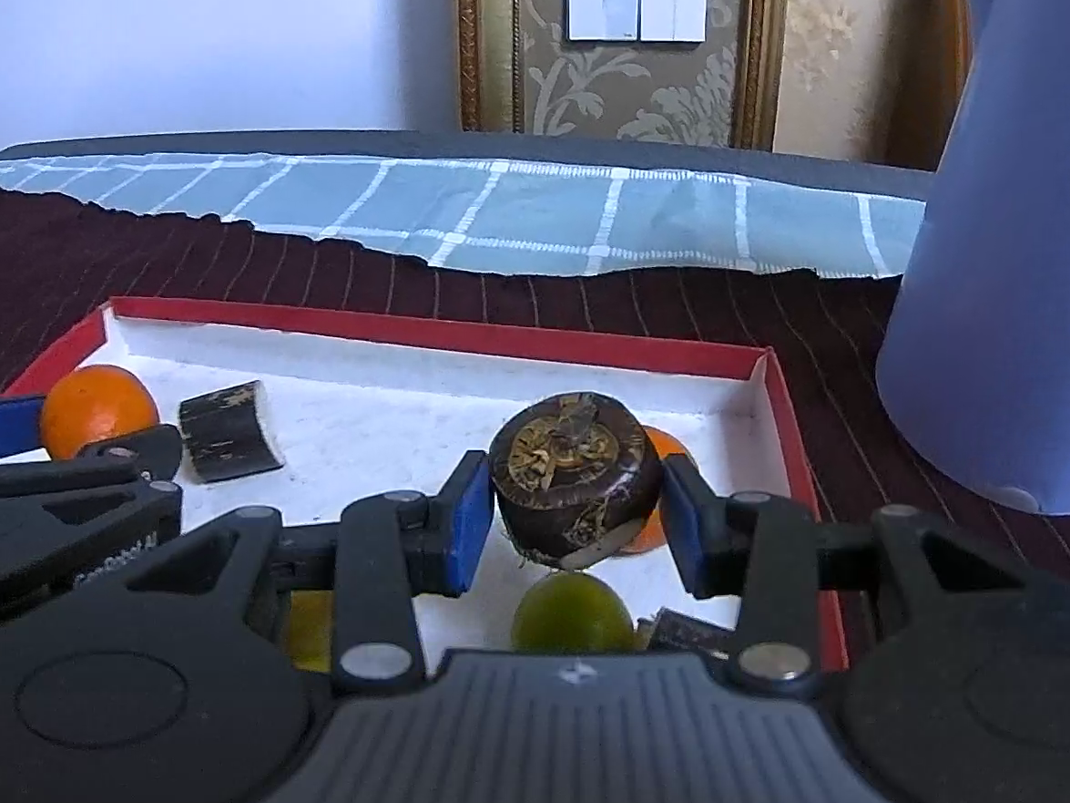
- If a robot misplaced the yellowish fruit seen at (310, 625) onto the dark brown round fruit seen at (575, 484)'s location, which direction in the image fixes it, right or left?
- Left
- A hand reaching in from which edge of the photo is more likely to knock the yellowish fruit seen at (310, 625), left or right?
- Left
